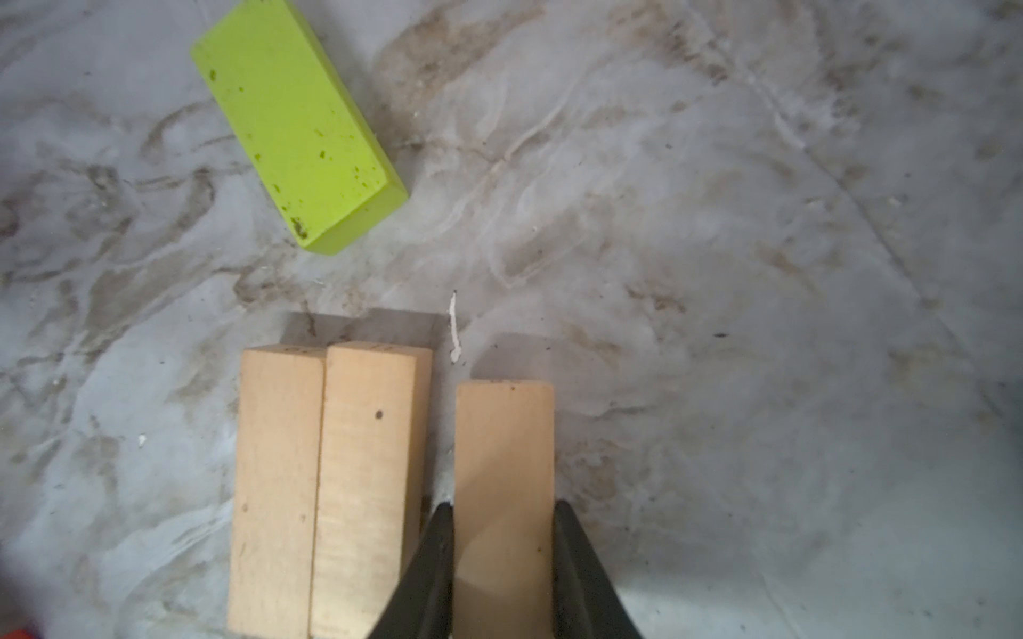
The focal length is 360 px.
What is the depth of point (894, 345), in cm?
9.3
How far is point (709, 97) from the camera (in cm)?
9.6
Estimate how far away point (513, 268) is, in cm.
10.3
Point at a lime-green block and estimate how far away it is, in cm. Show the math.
Position in the image: (332, 180)
Endpoints: (246, 151), (347, 91)
Size in pixels = sqrt((347 - 246)**2 + (151 - 91)**2) = 117 px
Real size ~ 3.1 cm
Distance from the camera = focal length * real size / size in pixels = 360 * 3.1 / 117 = 9.5 cm
